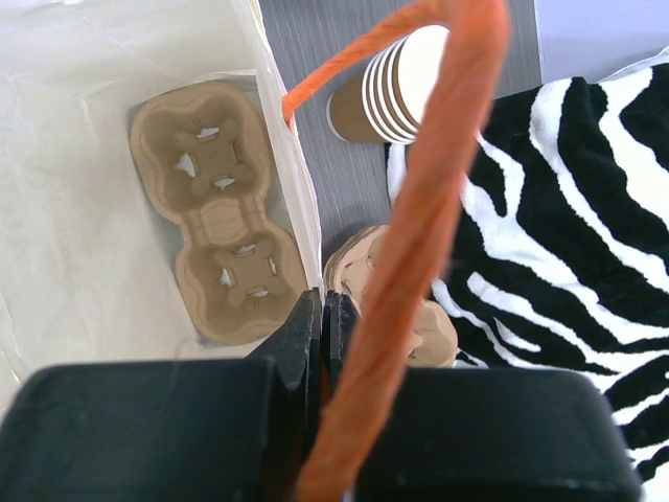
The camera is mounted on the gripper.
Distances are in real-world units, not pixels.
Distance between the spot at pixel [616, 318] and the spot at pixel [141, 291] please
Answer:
About 48.0 centimeters apart.
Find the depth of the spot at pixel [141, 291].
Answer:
Estimated at 33.8 centimeters.
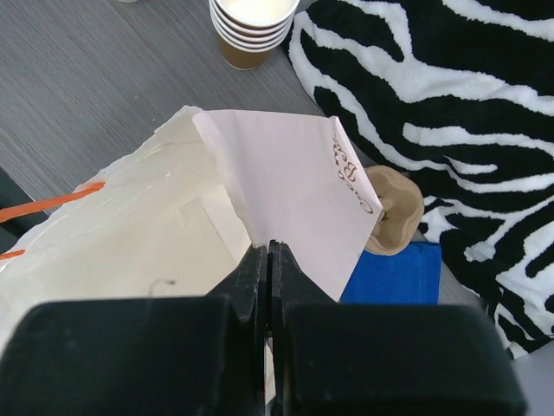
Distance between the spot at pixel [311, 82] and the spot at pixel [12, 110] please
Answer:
About 36.7 centimeters apart.
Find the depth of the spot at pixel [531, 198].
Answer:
Estimated at 37.6 centimeters.
